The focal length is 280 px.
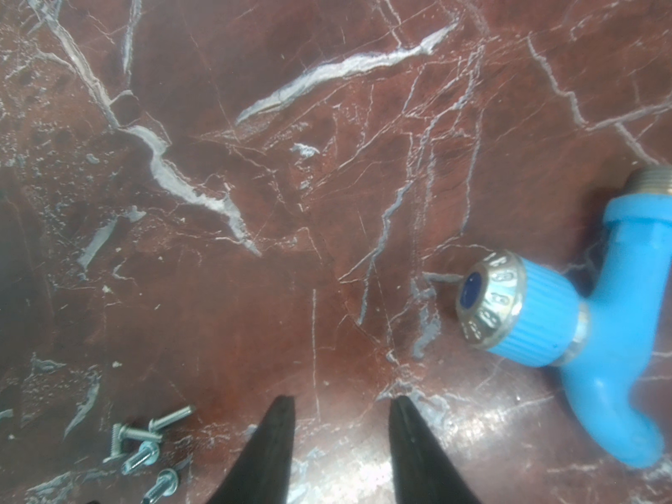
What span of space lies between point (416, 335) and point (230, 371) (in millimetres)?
98

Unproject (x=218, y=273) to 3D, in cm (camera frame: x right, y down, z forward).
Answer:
(-6.5, 1.1, 15.8)

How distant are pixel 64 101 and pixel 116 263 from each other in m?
0.110

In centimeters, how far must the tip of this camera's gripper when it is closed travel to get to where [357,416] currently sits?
5.2

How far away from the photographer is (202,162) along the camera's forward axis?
0.166m

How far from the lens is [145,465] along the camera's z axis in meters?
0.154

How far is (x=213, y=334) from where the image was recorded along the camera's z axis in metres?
0.155

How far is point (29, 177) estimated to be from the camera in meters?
0.183

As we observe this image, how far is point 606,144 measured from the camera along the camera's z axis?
0.135 meters

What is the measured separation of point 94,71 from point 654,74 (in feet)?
1.041

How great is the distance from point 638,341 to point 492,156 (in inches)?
3.63

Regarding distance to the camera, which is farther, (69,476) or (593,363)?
(69,476)

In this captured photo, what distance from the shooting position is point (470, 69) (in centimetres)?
14.9

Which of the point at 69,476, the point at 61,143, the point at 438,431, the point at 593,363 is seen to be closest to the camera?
the point at 593,363

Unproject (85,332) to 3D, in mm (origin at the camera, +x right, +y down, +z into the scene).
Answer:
(-144, 43, 167)

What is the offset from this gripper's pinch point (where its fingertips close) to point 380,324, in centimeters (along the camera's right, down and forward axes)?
(2.0, -1.5, 4.7)

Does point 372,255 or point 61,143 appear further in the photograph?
point 61,143

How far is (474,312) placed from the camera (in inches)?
4.31

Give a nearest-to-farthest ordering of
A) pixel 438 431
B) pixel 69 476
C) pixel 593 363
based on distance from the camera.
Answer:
pixel 593 363
pixel 438 431
pixel 69 476

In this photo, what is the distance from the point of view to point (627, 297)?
109 mm

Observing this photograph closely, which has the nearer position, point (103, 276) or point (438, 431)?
point (438, 431)

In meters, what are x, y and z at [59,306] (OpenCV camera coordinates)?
(-0.164, 0.030, 0.171)

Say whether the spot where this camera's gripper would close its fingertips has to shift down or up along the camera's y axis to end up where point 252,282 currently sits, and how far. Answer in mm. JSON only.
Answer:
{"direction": "up", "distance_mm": 34}

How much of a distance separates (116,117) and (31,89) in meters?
0.070

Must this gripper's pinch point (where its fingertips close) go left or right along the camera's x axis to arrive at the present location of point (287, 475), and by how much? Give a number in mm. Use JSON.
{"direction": "left", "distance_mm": 17}

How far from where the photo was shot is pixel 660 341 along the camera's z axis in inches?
4.90

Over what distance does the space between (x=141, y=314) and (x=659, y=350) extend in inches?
10.11
